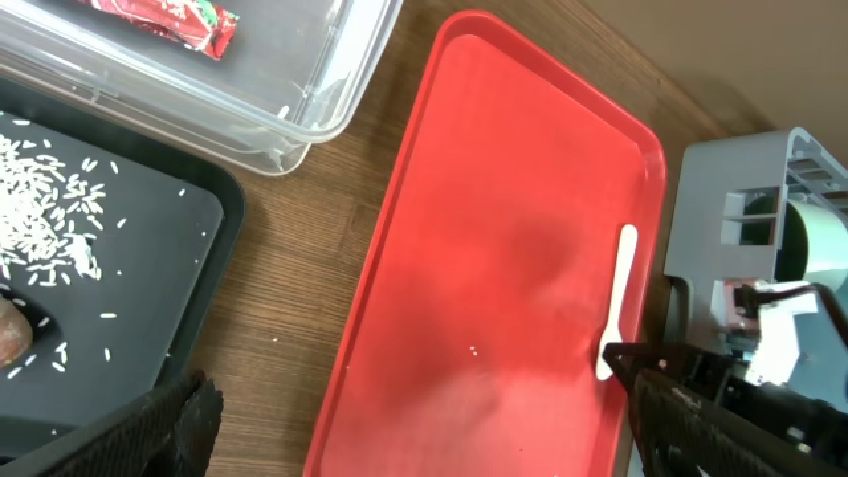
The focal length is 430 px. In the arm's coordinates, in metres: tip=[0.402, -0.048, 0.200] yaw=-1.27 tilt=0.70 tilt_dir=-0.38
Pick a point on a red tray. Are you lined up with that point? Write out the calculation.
Red tray: at (467, 396)
Where the gripper would land, going straight down: (270, 308)
Gap right in the picture: about 0.154 m
Gap up in the picture: about -0.077 m
Picture right, in the arm's axes = (cos(yaw), sin(yaw)) = (cos(-1.27), sin(-1.27)) = (0.296, -0.955)
Picture up, in the arm's axes = (-sin(yaw), cos(yaw)) = (0.955, 0.296)
Move = gap right * picture right + gap up * picture up = 0.154 * (0.296, -0.955) + (-0.077) * (0.955, 0.296) = (-0.028, -0.170) m
New position = tip + move = (0.402, -0.048) + (-0.028, -0.170) = (0.374, -0.218) m
Length of the move = sqrt((-0.028)^2 + (-0.170)^2) = 0.172 m
Lined up (within 0.02 m)? 0.172 >= 0.02, so no
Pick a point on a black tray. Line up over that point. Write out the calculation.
Black tray: at (24, 432)
Where the gripper would land, going straight down: (270, 308)
Gap right in the picture: about -0.121 m
Gap up in the picture: about -0.061 m
Picture right, in the arm's axes = (cos(yaw), sin(yaw)) = (cos(-1.27), sin(-1.27)) = (0.296, -0.955)
Picture up, in the arm's axes = (-sin(yaw), cos(yaw)) = (0.955, 0.296)
Move = gap right * picture right + gap up * picture up = -0.121 * (0.296, -0.955) + (-0.061) * (0.955, 0.296) = (-0.094, 0.097) m
New position = tip + move = (0.402, -0.048) + (-0.094, 0.097) = (0.308, 0.049) m
Length of the move = sqrt((-0.094)^2 + 0.097^2) = 0.135 m
Lined up to begin with (within 0.02 m)? 0.135 >= 0.02, so no
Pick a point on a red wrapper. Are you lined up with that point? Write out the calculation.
Red wrapper: at (192, 21)
Where the gripper would land, going straight down: (270, 308)
Gap right in the picture: about -0.053 m
Gap up in the picture: about 0.169 m
Picture right, in the arm's axes = (cos(yaw), sin(yaw)) = (cos(-1.27), sin(-1.27)) = (0.296, -0.955)
Picture up, in the arm's axes = (-sin(yaw), cos(yaw)) = (0.955, 0.296)
Move = gap right * picture right + gap up * picture up = -0.053 * (0.296, -0.955) + 0.169 * (0.955, 0.296) = (0.146, 0.101) m
New position = tip + move = (0.402, -0.048) + (0.146, 0.101) = (0.548, 0.053) m
Length of the move = sqrt(0.146^2 + 0.101^2) = 0.178 m
Lined up (within 0.02 m)? 0.178 >= 0.02, so no
